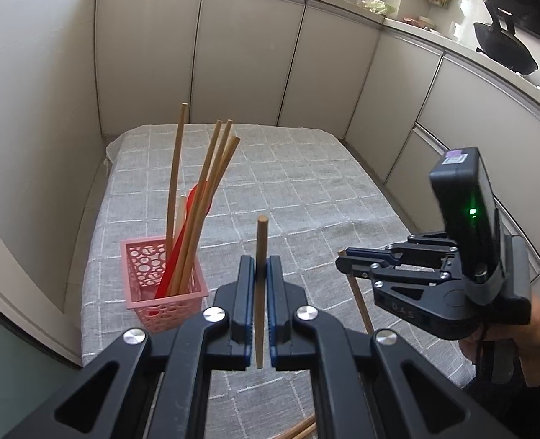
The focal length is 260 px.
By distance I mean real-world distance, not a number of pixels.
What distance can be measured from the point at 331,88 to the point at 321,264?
3.182 feet

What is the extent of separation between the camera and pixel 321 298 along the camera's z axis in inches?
13.78

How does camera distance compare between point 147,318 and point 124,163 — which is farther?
point 124,163

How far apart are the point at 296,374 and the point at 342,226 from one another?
275mm

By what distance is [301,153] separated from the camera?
1.992 feet

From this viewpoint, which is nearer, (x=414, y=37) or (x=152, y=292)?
(x=152, y=292)

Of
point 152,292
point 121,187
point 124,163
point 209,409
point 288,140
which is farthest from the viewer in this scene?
point 288,140

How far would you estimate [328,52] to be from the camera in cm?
91.5

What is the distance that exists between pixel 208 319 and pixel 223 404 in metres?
0.224

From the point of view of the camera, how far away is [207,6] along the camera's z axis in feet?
2.089

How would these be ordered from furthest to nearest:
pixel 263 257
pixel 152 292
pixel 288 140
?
pixel 288 140 → pixel 152 292 → pixel 263 257

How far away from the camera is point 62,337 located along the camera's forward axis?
0.264 meters

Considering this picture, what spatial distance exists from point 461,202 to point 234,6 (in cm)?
94.5

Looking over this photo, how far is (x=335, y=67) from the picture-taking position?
0.982 m

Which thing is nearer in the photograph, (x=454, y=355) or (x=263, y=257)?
(x=263, y=257)

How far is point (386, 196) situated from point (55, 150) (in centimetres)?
123.5

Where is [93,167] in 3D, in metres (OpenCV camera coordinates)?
(-0.657, -0.183, 0.780)

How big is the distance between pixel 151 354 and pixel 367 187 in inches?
23.05

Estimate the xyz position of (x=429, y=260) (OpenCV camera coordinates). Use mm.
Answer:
(150, 41, 206)

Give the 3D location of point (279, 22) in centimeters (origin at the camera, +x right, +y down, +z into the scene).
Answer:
(4.4, -73.6, 76.1)

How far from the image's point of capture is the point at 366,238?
1.480 feet

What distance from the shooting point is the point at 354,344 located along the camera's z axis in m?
0.071

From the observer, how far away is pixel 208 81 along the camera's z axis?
2.836 ft
